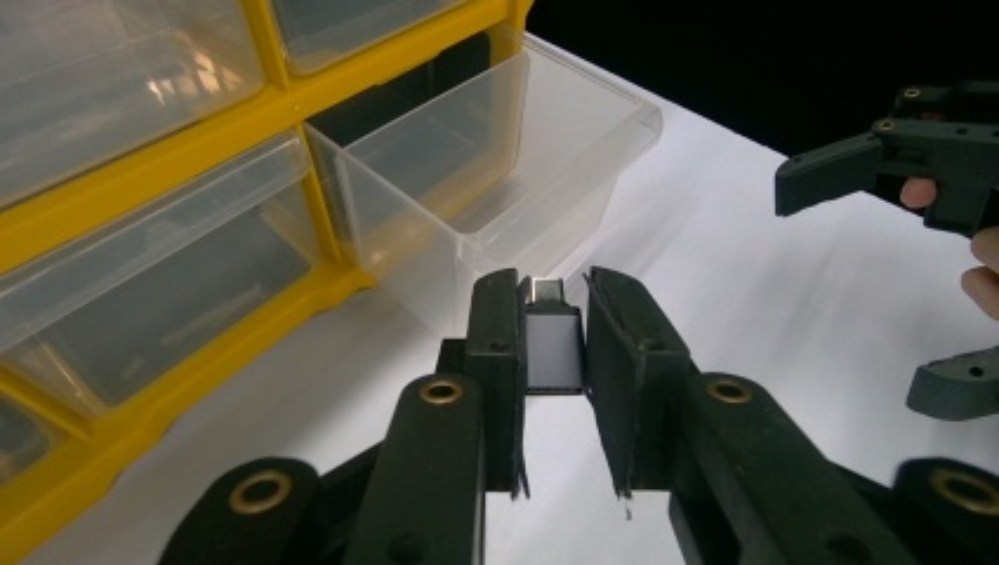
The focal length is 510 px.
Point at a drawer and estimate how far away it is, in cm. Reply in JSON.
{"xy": [123, 67], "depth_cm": 14.6}
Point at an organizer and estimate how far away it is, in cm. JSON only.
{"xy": [472, 184], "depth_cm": 28.5}
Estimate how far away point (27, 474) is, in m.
0.184
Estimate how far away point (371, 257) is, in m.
0.230
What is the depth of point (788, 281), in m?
0.299
